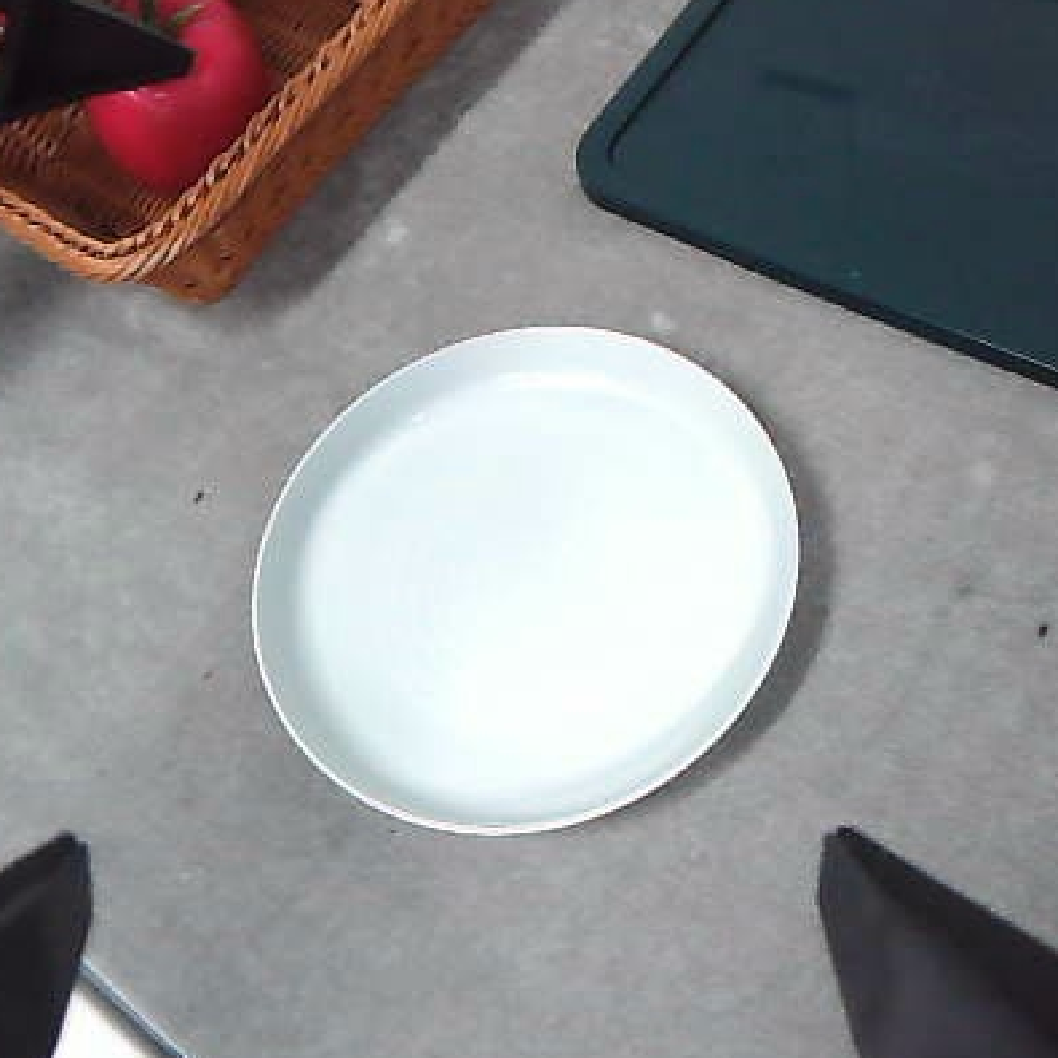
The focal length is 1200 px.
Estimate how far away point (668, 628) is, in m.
0.39
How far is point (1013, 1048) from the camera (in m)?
0.09
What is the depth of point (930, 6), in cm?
46.4
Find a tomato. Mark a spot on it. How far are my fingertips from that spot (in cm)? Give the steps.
Where the fingertips would meet: pixel (464, 870), depth: about 12.3 cm
Tomato: pixel (178, 103), depth: about 47.5 cm
Forward = object depth - fingertip depth = 47.5 - 12.3 = 35.2 cm
Right of the fingertips: about -10.9 cm
Down from the fingertips: about -21.7 cm
Straight-line distance = sqrt(forward^2 + right^2 + down^2) = sqrt(35.2^2 + (-10.9)^2 + (-21.7)^2) = 42.8 cm
